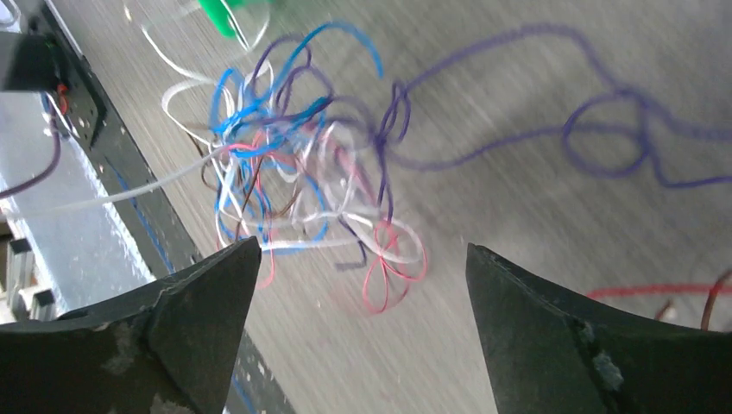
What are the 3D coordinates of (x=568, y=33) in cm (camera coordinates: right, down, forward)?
(8.2, -7.2, 15.2)

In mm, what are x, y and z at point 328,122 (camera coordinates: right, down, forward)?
(-25, -54, 232)

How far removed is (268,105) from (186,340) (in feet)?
0.65

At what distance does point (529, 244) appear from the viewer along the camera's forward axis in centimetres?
18.0

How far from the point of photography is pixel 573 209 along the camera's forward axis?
0.17 m

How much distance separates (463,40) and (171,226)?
33.3cm

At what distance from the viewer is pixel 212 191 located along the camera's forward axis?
1.054 ft

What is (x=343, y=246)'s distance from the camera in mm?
249

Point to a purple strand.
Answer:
(604,139)

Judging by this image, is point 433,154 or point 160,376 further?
point 433,154

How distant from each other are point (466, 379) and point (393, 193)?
11.8 cm

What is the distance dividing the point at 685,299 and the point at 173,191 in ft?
1.26

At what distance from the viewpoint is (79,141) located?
44.5 cm

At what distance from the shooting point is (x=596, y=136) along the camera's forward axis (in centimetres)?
15.4

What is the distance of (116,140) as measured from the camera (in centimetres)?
40.4

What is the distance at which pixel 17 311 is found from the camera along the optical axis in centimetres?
72.7

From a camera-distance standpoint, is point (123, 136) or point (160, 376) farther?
point (123, 136)

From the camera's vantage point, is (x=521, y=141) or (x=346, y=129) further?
(x=346, y=129)
